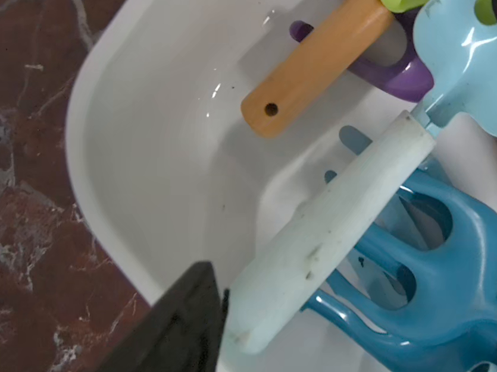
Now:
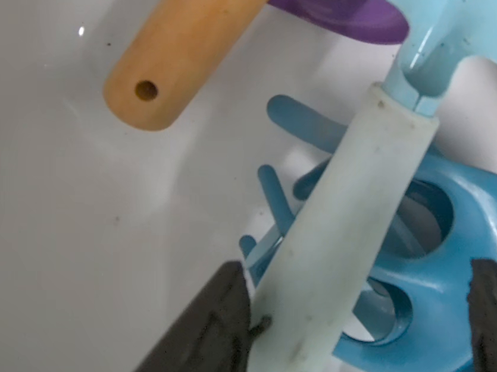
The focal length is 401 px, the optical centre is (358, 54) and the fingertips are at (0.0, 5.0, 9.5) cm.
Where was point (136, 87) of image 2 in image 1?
[265, 106]
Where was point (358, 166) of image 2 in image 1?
[385, 149]
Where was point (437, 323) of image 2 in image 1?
[433, 300]
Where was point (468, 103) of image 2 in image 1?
[464, 153]
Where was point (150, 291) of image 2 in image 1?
[235, 252]
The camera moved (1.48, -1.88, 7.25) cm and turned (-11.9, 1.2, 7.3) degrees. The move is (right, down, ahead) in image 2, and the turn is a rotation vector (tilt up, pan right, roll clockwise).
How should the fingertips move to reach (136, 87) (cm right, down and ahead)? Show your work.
In image 1: (265, 106)
Lens distortion: small
With the camera's turn undone = (265, 106) rotated by (11.9, -1.2, -7.3) degrees = (259, 35)
Disparity in x = 259 - 136 = 123 px
Pixels from centre = 259 - 358 = -99 px
Depth = (focal length · move right - pixels from centre · move ahead) / disparity = (401 · 1.48 - (-99) · 7.25) / 123 = (593.48 - (-717.75)) / 123 = 1311.23 / 123 = 10.7 cm
Right of the camera = (x - centre x) · depth / focal length = (136 - 358) · 10.7 / 401 = -5.9 cm
Down from the camera = (y - centre y) · depth / focal length = (87 - 54) · 10.7 / 401 = 0.9 cm
Offset = (right, down, depth) - fingertips = (-5.9, 0.9, 10.7) - (0.0, 5.0, 9.5) = (-5.9, -4.1, 1.2) cm
If I closed now, would that point be between the fingertips? no
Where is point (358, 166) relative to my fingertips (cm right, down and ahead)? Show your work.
In image 1: (385, 149)
Lens distortion: small
With the camera's turn undone = (385, 149) rotated by (11.9, -1.2, -7.3) degrees = (382, 61)
Disparity in y = 61 - 166 = -105 px
Pixels from centre = 61 - 54 = 7 px
Depth = (focal length · move down - pixels from centre · move ahead) / disparity = (401 · (-1.88) - 7 · 7.25) / (-105) = (-753.88 - 50.75) / (-105) = -804.63 / (-105) = 7.7 cm
Right of the camera = (x - centre x) · depth / focal length = (358 - 358) · 7.7 / 401 = 0.0 cm
Down from the camera = (y - centre y) · depth / focal length = (166 - 54) · 7.7 / 401 = 2.2 cm
Offset = (right, down, depth) - fingertips = (0.0, 2.2, 7.7) - (0.0, 5.0, 9.5) = (0.0, -2.8, -1.8) cm
If I closed now, would that point be between the fingertips? no
